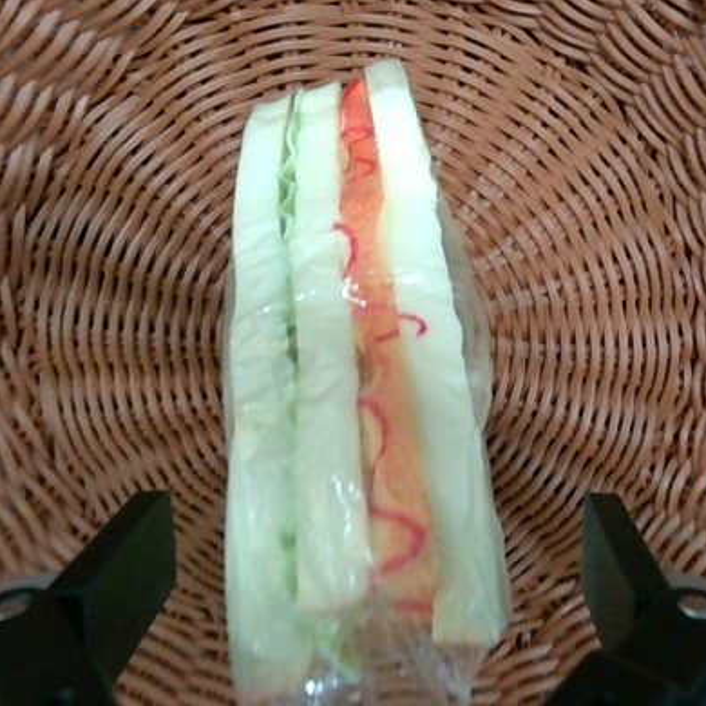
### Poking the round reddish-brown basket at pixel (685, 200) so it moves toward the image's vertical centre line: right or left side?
right

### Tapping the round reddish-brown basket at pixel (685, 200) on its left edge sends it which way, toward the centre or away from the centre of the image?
away from the centre

